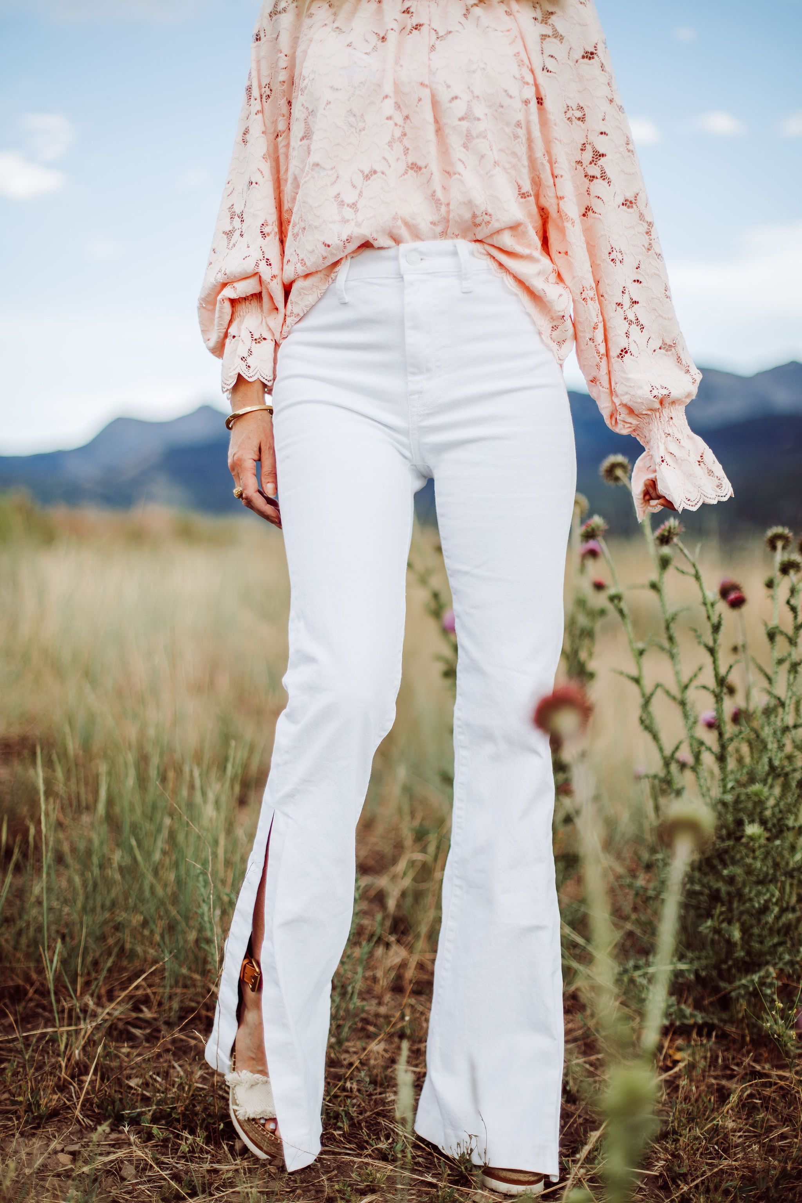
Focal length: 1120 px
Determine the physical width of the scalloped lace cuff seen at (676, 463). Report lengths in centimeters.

about 13 centimeters

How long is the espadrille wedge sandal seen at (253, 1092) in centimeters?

about 24 centimeters

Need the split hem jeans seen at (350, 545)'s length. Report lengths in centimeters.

about 100 centimeters

